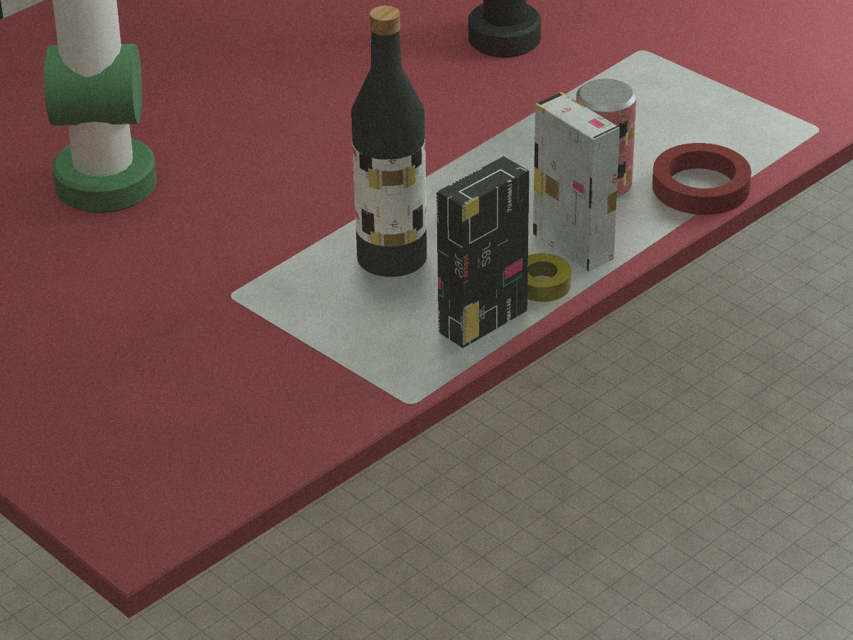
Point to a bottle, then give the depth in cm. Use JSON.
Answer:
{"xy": [389, 158], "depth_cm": 234.4}

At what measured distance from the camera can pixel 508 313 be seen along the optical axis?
7.748 ft

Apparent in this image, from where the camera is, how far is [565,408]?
3666 millimetres

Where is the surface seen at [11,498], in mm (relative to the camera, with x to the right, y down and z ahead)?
(-396, 170, 2163)

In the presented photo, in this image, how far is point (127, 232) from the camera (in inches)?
98.85

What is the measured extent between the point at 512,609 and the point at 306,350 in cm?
107.1

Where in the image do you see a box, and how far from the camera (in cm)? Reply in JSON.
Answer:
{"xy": [483, 251], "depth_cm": 228.3}

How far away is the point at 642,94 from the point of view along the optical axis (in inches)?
107.16

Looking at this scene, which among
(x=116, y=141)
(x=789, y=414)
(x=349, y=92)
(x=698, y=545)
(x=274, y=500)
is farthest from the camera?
(x=789, y=414)

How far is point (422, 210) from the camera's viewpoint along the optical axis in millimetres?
2409

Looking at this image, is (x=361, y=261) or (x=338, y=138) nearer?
(x=361, y=261)

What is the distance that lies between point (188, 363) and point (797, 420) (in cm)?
156.0

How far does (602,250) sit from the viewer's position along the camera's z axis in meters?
2.434

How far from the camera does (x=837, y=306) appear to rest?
3.871 meters

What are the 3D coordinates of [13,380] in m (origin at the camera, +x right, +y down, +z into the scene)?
(-0.419, 0.062, 2.305)

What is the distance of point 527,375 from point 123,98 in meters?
1.405

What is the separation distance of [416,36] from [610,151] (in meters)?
0.550

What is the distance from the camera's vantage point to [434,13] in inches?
113.55

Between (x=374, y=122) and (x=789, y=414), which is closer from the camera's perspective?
(x=374, y=122)
